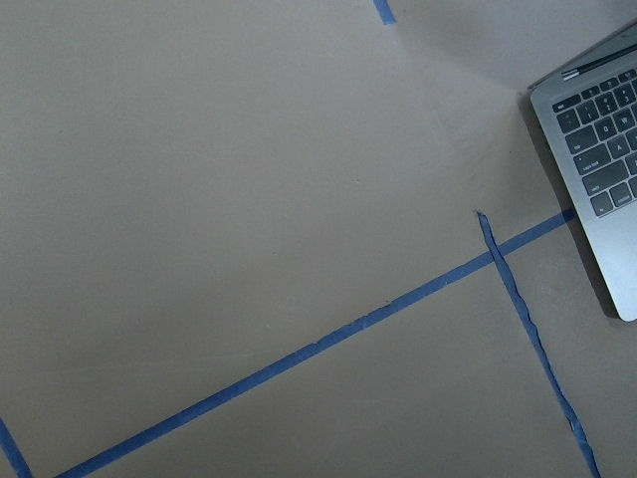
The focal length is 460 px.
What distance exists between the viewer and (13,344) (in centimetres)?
34.3

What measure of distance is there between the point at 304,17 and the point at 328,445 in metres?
0.342

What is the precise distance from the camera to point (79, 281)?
13.70 inches

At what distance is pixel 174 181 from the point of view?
35.6 centimetres

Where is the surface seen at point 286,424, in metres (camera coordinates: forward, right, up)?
(0.367, -0.026, -0.145)

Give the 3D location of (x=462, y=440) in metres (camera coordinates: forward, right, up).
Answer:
(0.384, 0.119, -0.165)

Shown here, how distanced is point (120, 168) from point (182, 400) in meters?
0.184

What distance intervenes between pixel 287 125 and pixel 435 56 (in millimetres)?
136

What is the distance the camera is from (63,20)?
0.346 metres

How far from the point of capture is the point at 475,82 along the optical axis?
38.4 cm

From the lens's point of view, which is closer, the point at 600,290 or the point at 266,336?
the point at 266,336

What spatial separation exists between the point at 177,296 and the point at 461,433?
257mm

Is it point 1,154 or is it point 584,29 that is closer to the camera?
point 1,154

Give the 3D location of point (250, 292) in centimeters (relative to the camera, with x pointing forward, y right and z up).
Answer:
(36.3, -5.4, -4.0)

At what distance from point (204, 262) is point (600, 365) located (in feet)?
1.134

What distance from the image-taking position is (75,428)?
0.348 metres

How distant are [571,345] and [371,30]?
312 mm

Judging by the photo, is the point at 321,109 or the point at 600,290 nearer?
the point at 321,109

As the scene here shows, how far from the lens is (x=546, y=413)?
392 millimetres

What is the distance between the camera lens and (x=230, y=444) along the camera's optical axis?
36.1cm

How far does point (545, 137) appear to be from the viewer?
38.4 centimetres
